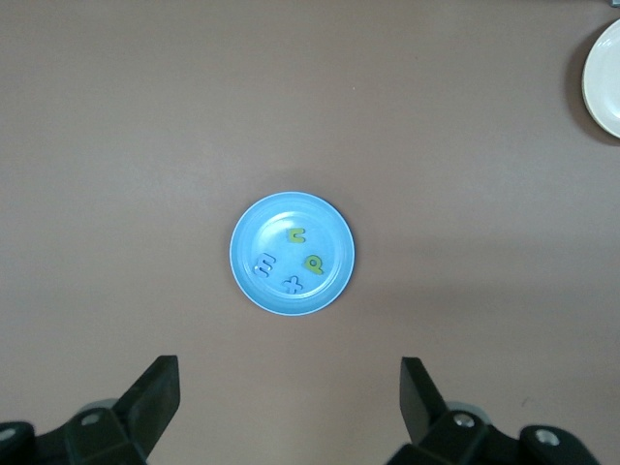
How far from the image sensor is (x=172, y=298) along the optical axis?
0.634 meters

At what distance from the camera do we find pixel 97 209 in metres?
0.626

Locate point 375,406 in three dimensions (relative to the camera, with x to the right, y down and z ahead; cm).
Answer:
(10.7, 29.0, 63.9)

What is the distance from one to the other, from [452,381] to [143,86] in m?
0.712

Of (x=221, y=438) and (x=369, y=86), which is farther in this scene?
(x=221, y=438)

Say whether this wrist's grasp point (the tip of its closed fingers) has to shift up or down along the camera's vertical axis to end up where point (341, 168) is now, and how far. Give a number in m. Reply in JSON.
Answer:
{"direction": "up", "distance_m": 0.174}

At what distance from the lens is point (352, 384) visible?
2.092ft

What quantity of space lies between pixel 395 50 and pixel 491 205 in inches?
11.65

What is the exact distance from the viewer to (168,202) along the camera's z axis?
62.3 cm

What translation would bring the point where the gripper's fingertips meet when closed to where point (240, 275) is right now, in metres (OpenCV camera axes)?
(-0.107, 0.001, 0.446)

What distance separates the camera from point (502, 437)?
10.6 centimetres

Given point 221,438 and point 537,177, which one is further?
point 221,438

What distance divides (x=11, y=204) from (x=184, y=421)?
0.473 metres

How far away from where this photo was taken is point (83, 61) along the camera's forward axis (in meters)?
0.610

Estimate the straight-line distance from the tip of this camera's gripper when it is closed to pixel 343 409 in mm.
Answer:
534

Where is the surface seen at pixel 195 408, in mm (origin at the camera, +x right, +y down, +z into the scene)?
(-204, 297, 646)

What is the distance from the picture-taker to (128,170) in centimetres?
62.1

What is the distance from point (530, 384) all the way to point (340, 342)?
0.331 meters

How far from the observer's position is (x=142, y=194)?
0.623 metres

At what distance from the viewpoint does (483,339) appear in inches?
24.73

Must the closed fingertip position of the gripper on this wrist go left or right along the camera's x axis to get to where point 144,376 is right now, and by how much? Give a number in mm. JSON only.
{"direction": "left", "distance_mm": 49}

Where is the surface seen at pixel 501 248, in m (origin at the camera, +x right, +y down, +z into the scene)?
(0.311, 0.020, 0.618)

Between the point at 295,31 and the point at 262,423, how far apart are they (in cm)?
65.9

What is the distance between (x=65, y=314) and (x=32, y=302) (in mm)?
60
